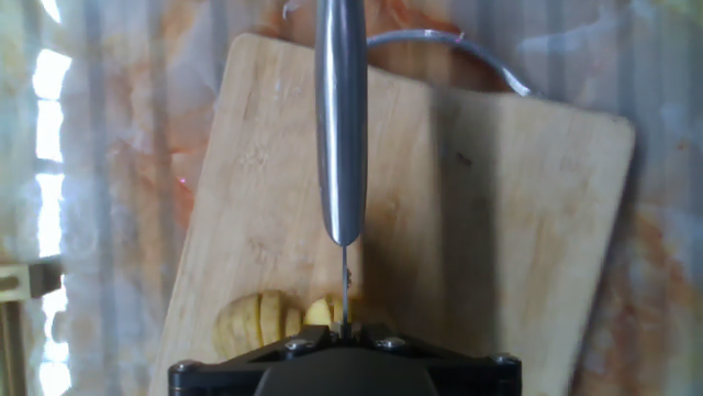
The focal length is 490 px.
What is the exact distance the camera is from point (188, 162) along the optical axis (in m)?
0.306

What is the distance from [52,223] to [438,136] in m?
0.245

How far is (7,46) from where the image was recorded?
0.309 meters

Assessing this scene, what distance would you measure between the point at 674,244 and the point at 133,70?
34.1 cm

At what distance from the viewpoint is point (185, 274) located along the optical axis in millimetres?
292

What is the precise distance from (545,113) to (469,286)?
105mm

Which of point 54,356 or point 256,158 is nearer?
point 256,158

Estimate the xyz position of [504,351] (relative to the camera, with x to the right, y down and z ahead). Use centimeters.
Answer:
(8.5, 8.9, 28.3)

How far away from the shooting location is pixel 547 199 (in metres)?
0.276

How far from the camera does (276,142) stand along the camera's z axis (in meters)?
0.285

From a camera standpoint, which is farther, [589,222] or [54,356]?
[54,356]

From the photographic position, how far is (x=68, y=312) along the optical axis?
1.031ft

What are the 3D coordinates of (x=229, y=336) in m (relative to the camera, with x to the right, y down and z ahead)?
(-0.069, 0.078, 0.273)

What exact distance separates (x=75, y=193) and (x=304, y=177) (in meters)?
0.148

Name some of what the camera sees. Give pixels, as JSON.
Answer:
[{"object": "knife", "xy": [342, 121]}]

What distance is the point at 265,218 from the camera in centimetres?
28.7

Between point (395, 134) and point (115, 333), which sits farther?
point (115, 333)

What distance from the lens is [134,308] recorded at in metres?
0.312
